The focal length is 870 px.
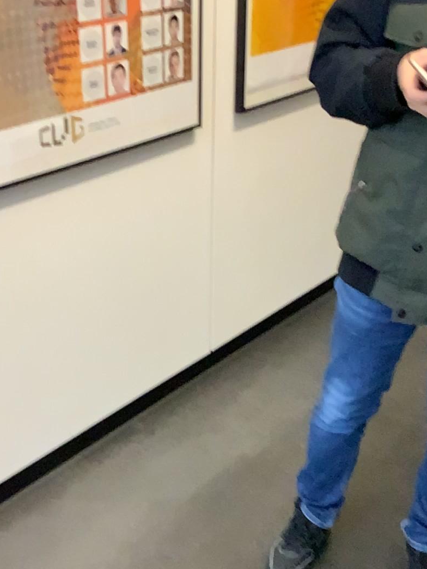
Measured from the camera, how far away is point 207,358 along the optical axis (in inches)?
115

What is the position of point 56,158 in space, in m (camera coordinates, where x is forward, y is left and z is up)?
(2.06, 0.37, 0.29)

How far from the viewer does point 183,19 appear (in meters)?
2.31

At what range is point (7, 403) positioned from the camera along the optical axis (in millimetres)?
2163

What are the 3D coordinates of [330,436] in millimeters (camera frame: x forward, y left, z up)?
(1845, -251, -327)

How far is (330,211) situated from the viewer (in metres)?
3.24

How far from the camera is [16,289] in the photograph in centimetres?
209

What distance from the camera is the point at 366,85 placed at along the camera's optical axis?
1483 millimetres

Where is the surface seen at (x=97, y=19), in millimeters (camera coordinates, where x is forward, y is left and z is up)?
(2054, 267, 607)

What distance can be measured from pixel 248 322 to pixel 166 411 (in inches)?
20.0

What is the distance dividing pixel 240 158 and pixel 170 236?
366 mm

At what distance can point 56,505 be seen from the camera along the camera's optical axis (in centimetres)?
227

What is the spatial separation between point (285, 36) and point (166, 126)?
610mm

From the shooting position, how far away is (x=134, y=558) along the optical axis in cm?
209

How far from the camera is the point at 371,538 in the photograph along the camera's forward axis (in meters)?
2.15
